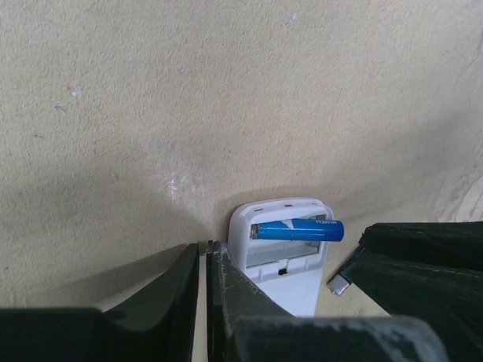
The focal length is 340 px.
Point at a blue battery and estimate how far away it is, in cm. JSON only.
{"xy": [298, 229], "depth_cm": 15.4}
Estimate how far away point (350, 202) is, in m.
0.195
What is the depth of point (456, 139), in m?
0.230
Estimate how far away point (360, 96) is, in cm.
17.3
